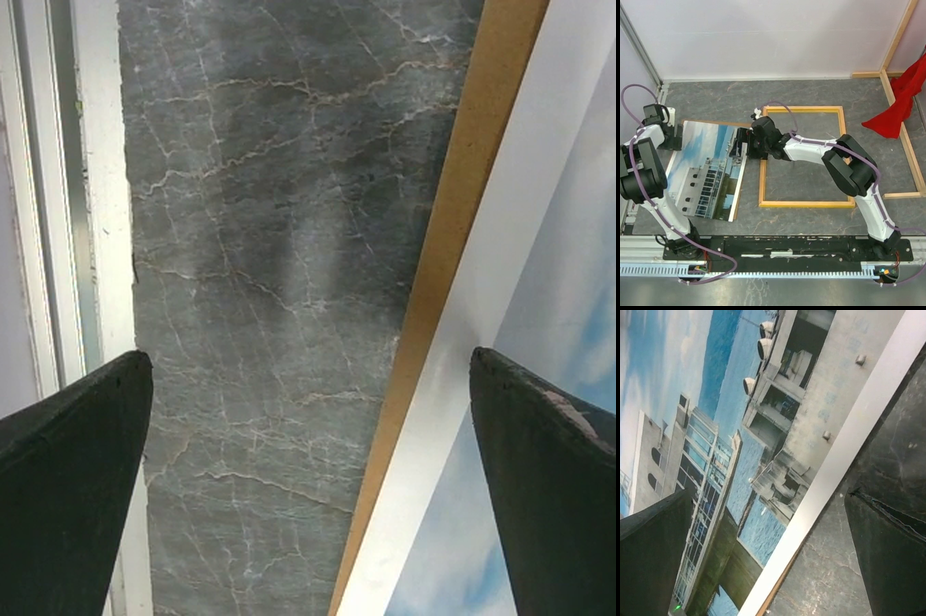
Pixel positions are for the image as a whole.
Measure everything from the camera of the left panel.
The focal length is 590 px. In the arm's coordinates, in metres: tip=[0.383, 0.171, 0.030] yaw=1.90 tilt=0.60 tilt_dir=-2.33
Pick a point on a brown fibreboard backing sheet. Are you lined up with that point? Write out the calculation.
Brown fibreboard backing sheet: at (473, 151)
Where the gripper would land if lowered vertically: (329, 332)
Offset right in the image ≈ 0.035 m
Offset up in the image ≈ 0.052 m
Image right, in the arm's axes = (cos(yaw), sin(yaw)) = (cos(1.90), sin(1.90)) = (-0.323, 0.946)
Image up, in the arm's axes = (-sin(yaw), cos(yaw)) = (-0.946, -0.323)
Move = offset right × image right + offset up × image up = 0.035 × (-0.323, 0.946) + 0.052 × (-0.946, -0.323) = (-0.060, 0.016) m
Goal = tip + move = (0.383, 0.171) + (-0.060, 0.016) = (0.323, 0.187) m
Distance to move = √((-0.060)² + 0.016²) = 0.062 m
Lined up (within 0.02 m)? 0.062 ≥ 0.02, so no
